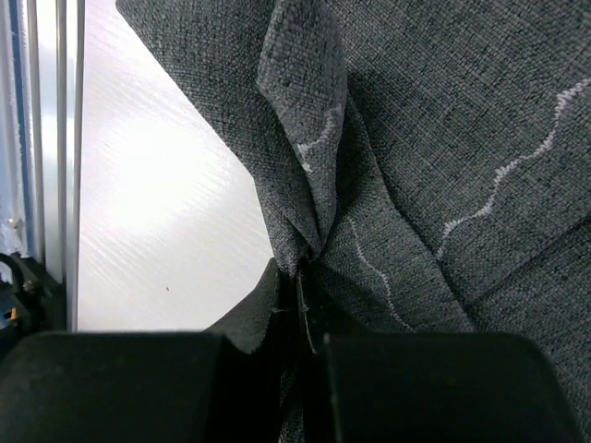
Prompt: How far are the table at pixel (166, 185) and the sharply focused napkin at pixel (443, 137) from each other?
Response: 0.139m

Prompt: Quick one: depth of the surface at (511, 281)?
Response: 0.102m

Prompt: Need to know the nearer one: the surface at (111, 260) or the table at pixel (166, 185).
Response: The table at pixel (166, 185)

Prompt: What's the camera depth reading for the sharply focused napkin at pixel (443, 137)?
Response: 0.102m

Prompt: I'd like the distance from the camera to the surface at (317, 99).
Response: 0.095m

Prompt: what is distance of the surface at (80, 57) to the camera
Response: 0.197m

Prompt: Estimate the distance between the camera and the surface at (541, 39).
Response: 0.085m

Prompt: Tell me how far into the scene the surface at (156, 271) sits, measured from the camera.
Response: 0.217m

